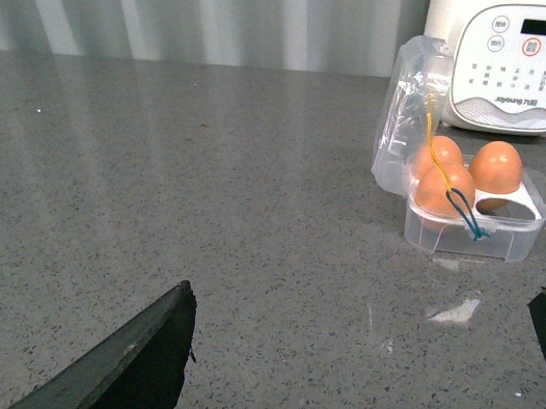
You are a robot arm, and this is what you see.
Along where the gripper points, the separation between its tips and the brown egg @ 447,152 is 9 in.
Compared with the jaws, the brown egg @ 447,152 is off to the right.
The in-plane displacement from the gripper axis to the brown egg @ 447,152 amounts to 3 in right and 2 in down.
